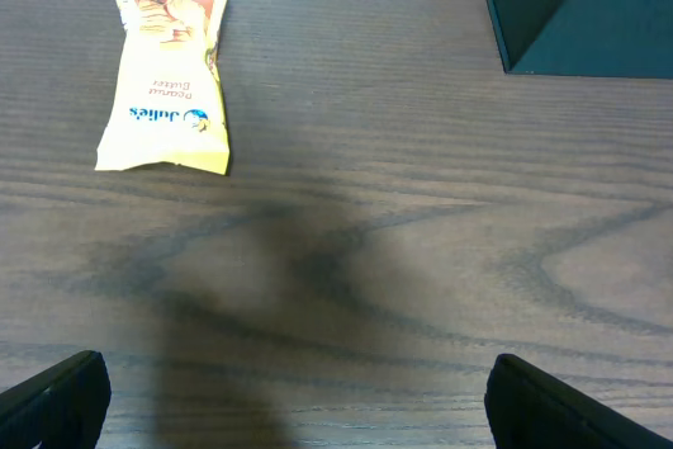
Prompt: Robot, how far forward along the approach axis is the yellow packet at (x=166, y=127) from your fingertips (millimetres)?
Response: 137

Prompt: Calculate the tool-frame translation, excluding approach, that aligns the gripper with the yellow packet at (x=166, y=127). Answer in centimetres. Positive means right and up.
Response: [-6.4, 2.7]

